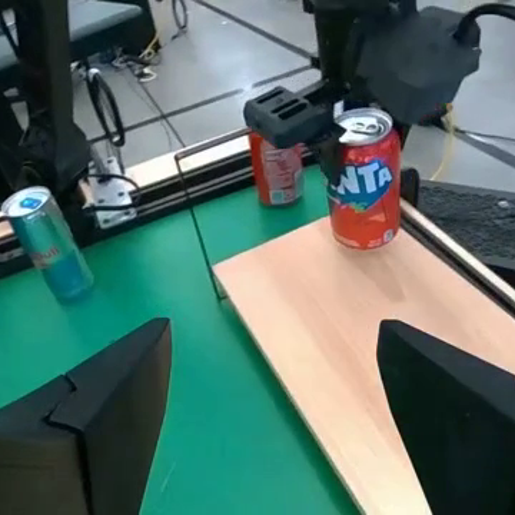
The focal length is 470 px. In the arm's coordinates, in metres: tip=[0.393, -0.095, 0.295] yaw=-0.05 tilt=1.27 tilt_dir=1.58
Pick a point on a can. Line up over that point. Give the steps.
Can: at (364, 180)
Where the gripper would land: below the image
Offset right in the image: about 0.074 m
Offset up in the image: about 0.278 m
Image right, in the arm's axes = (cos(yaw), sin(yaw)) = (cos(-0.05), sin(-0.05)) = (0.999, -0.050)
Image up, in the arm's axes = (-sin(yaw), cos(yaw)) = (0.050, 0.999)
Move = offset right * image right + offset up * image up = 0.074 * (0.999, -0.050) + 0.278 * (0.050, 0.999) = (0.088, 0.274) m
Target = tip + move = (0.393, -0.095) + (0.088, 0.274) = (0.481, 0.179) m
Length of the move = sqrt(0.088^2 + 0.274^2) = 0.288 m
Already lined up (within 0.02 m)? 0.288 >= 0.02, so no
